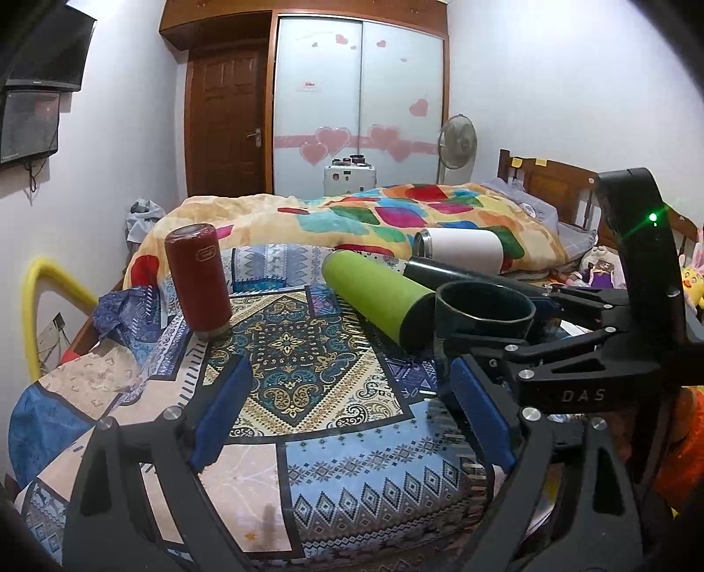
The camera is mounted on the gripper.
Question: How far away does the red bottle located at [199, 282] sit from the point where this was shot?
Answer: 23.9 centimetres.

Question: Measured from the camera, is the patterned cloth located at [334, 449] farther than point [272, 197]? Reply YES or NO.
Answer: NO.

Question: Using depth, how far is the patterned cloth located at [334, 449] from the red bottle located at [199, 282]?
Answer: 19.8 centimetres.

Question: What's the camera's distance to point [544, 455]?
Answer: 4.6 centimetres.

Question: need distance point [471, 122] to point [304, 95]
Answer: 129.6 centimetres.

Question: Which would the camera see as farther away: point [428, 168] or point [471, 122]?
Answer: Point [428, 168].

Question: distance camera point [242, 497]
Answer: 12.5 centimetres.

